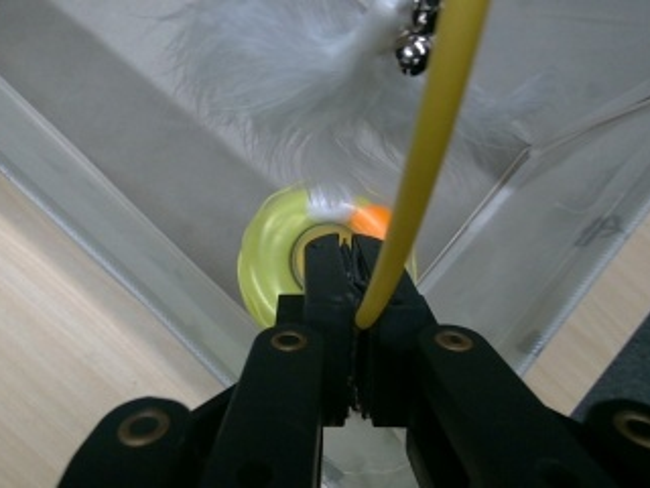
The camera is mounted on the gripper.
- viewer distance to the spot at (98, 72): 37.1 centimeters
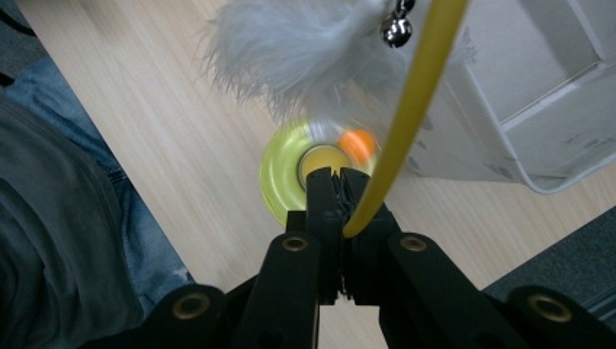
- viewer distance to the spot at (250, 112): 39.1 centimeters
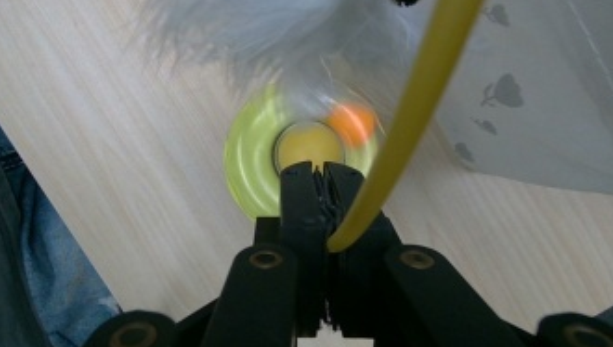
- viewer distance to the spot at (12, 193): 34.7 centimeters
